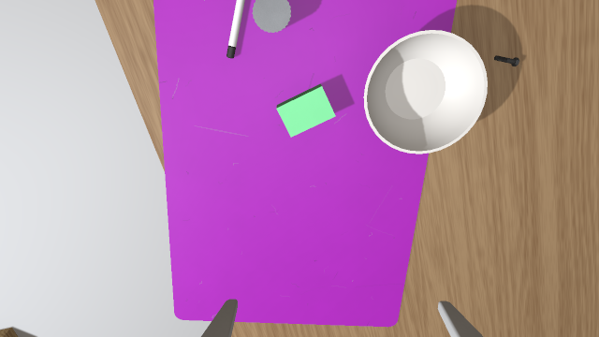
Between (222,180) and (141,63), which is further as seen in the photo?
(222,180)

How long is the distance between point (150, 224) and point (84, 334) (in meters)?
0.645

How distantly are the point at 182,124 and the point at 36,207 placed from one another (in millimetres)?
1388

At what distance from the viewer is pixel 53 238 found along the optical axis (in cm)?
153.5

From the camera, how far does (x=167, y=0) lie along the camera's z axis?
378 millimetres

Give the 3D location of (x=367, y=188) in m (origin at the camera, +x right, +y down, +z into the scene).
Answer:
(0.078, 0.023, 0.452)

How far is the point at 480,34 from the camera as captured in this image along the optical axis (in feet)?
1.297

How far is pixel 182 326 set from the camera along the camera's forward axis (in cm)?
170.0

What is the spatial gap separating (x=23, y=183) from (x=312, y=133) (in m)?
1.456

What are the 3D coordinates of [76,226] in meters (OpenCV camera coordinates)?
(-0.863, 0.223, 1.518)

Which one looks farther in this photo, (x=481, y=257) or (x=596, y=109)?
(x=481, y=257)

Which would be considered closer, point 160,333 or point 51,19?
point 51,19

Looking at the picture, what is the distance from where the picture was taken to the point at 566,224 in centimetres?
47.5

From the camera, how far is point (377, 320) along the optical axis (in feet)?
1.708

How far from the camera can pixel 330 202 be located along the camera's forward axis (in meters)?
0.458

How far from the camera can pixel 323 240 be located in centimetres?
47.6

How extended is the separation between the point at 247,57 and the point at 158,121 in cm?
11.8
